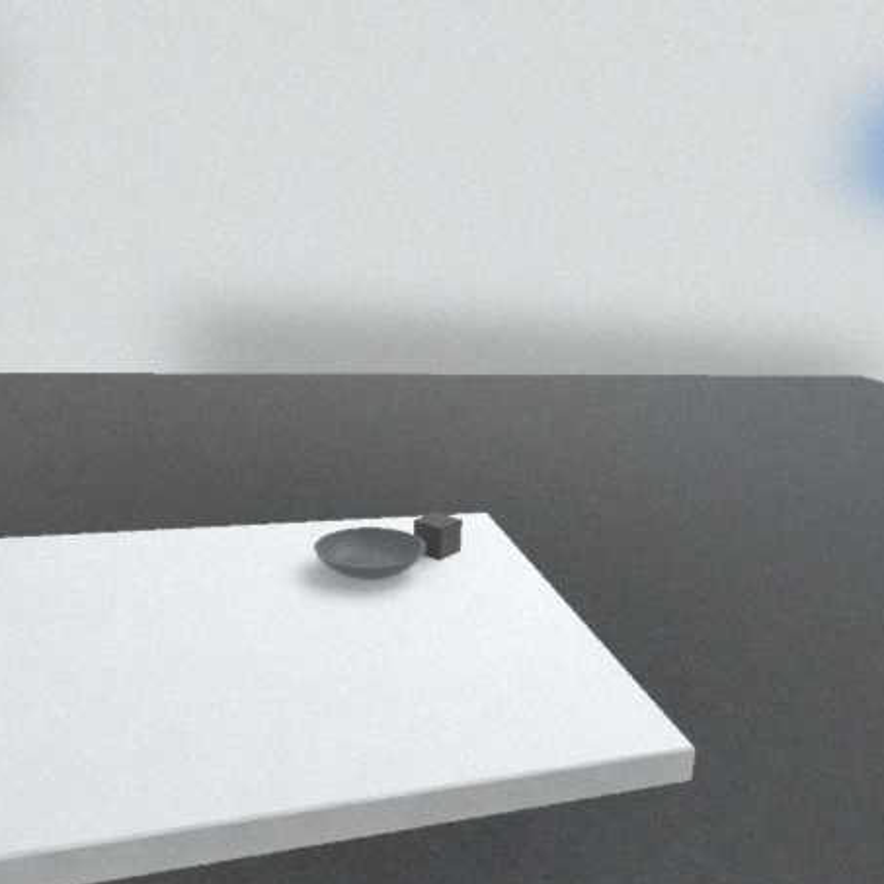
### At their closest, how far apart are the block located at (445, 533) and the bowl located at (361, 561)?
1 cm

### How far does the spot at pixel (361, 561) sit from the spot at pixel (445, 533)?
9 cm

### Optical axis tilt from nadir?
75°

